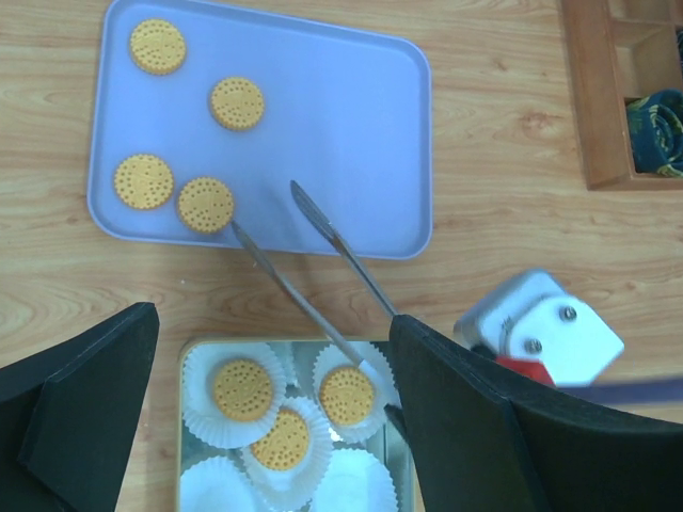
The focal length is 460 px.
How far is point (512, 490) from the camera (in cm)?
7.2
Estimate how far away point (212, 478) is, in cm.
36.3
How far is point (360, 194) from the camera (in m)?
0.434
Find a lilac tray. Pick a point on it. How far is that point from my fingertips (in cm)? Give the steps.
Where the fingertips would meet: pixel (271, 318), depth ≈ 14.9 cm
Lilac tray: pixel (348, 118), depth ≈ 44.0 cm
Ahead = object depth - fingertip depth = 44.0 - 14.9 = 29.1 cm
Right of the fingertips ≈ 7.2 cm
Down from the fingertips ≈ -15.4 cm
Total distance = √(ahead² + right² + down²) = √(29.1² + 7.2² + (-15.4)²) = 33.7 cm
